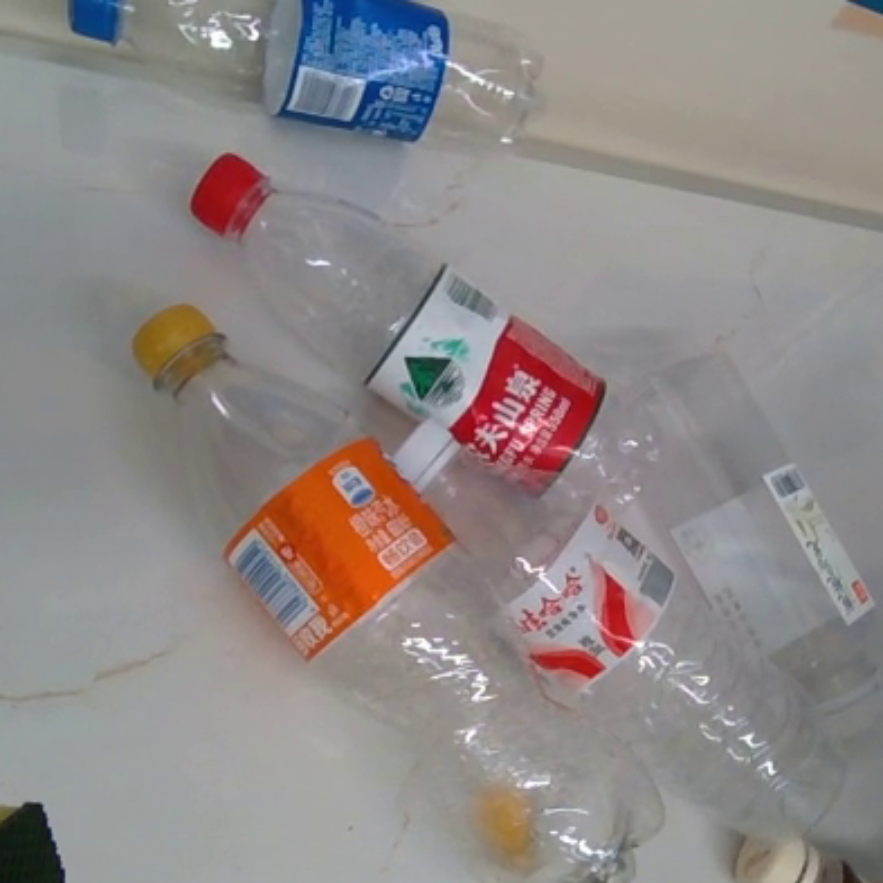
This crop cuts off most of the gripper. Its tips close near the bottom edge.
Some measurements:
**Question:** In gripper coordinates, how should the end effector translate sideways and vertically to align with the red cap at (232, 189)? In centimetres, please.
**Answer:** Left by 10 centimetres and up by 4 centimetres

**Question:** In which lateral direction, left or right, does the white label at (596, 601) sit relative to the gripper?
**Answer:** Right

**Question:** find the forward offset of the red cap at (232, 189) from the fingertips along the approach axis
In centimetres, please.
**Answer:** 31 centimetres

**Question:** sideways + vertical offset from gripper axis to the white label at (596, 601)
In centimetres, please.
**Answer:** Right by 4 centimetres and down by 10 centimetres

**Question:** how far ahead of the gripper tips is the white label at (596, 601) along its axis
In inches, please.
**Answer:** 9 inches

